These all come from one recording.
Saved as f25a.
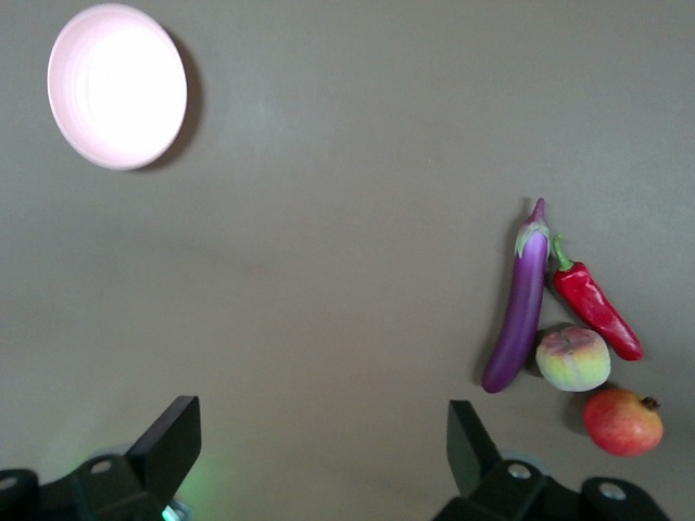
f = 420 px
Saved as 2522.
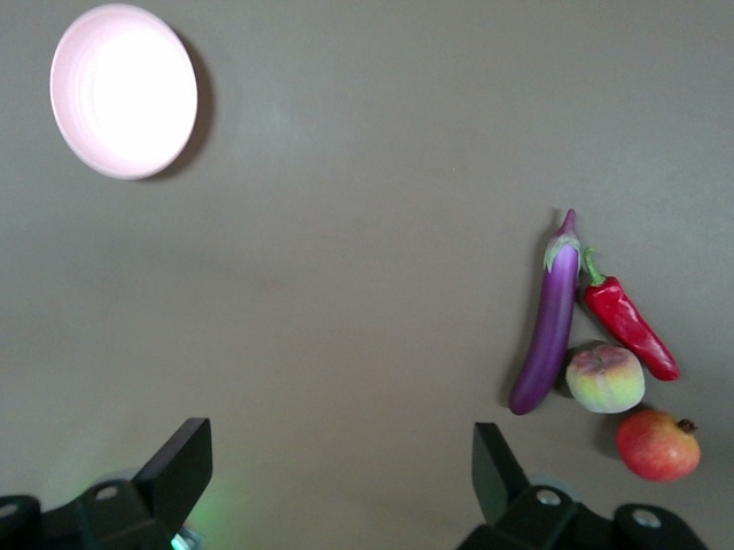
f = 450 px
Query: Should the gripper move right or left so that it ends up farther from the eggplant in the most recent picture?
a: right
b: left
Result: b: left
